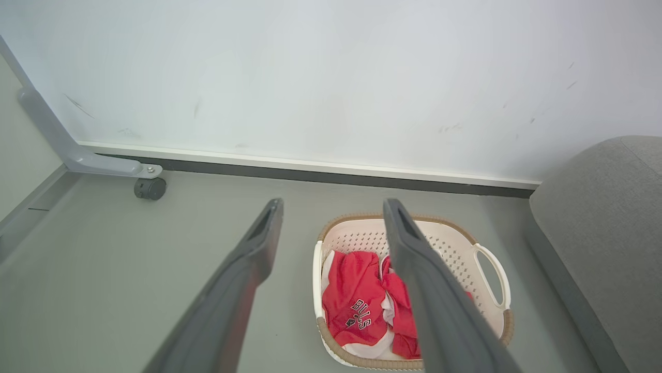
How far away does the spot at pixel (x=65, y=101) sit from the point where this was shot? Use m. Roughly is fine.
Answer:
0.50
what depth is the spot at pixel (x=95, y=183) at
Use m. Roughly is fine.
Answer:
0.57
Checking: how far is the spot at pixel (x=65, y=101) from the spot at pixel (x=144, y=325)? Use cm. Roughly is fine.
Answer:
49
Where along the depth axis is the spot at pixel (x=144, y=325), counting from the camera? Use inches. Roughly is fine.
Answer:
16
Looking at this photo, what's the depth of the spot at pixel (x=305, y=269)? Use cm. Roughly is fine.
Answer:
51
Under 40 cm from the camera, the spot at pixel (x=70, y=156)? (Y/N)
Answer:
N
